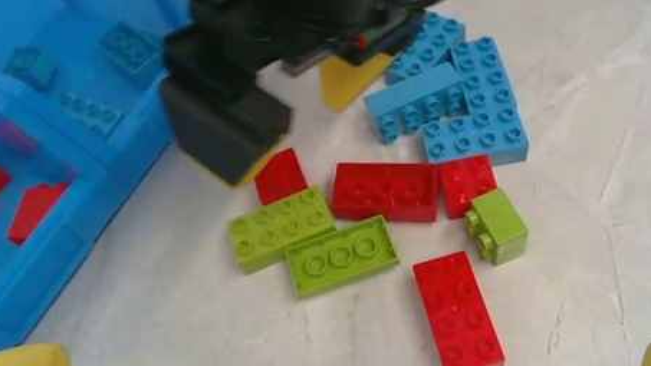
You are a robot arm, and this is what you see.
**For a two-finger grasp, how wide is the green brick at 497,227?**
about 2.6 cm

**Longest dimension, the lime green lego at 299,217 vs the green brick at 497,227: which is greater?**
the lime green lego

